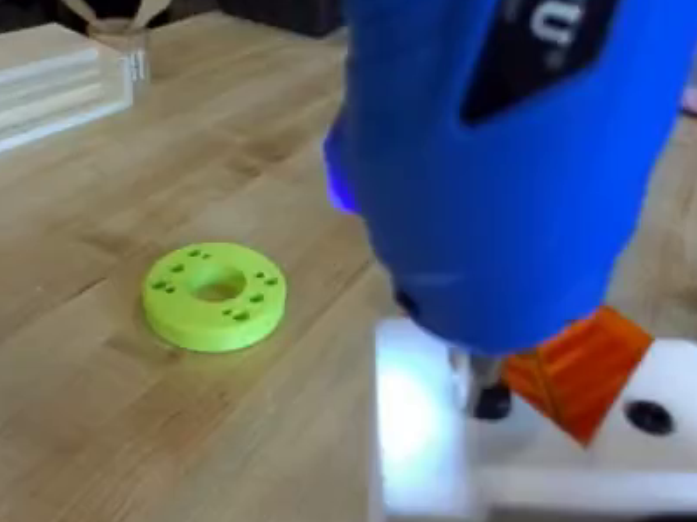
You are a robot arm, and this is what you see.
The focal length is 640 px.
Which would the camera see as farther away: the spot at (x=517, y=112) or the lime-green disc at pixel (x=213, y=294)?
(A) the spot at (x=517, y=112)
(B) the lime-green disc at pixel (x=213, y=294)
(B) the lime-green disc at pixel (x=213, y=294)
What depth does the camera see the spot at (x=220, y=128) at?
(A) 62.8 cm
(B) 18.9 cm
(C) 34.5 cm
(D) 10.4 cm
(A) 62.8 cm
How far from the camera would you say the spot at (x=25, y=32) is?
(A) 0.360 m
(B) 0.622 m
(B) 0.622 m
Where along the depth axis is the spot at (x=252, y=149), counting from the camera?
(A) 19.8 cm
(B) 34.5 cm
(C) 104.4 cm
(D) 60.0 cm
(D) 60.0 cm
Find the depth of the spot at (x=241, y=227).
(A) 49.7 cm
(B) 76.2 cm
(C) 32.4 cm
(A) 49.7 cm
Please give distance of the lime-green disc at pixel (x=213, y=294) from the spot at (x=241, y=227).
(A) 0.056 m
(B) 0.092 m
(B) 0.092 m
